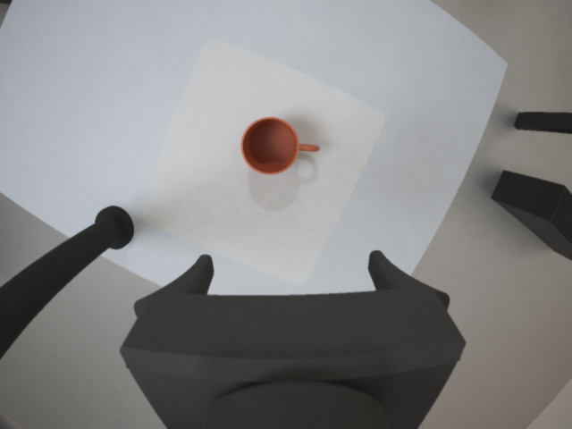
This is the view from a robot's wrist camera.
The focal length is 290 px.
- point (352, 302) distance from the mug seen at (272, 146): 450 millimeters
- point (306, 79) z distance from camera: 482 millimeters
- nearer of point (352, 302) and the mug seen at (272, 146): Point (352, 302)
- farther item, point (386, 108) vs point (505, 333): Point (505, 333)
